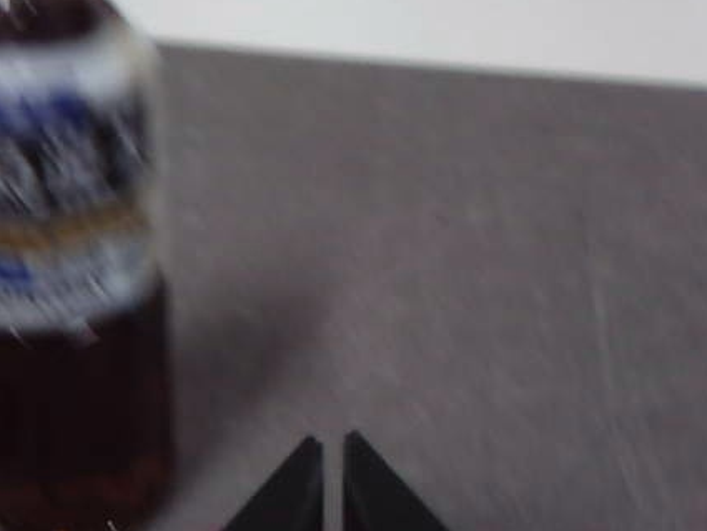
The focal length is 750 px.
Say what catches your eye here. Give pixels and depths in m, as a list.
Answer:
- dark bottle (50,242): 0.183 m

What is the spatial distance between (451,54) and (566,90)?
0.11m

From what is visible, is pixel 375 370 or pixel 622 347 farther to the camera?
pixel 622 347

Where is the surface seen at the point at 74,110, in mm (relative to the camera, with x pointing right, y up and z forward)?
(-64, 35, 170)

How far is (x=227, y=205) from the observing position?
446 millimetres

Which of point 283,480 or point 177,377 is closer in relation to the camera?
point 283,480

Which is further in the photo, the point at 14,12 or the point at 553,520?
the point at 553,520

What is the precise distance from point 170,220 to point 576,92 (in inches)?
15.98

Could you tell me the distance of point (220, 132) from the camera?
53.0 centimetres

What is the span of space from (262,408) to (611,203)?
0.29m

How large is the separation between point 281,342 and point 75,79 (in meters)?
0.20

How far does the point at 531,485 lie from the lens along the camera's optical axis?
11.55 inches

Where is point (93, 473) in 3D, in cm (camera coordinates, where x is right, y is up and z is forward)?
(-8.2, -6.6, 23.4)

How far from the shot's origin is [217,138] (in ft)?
1.71

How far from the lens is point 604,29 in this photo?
662mm

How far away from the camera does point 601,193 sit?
0.51 meters

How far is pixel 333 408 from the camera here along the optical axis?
1.037 ft

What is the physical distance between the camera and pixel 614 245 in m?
0.45
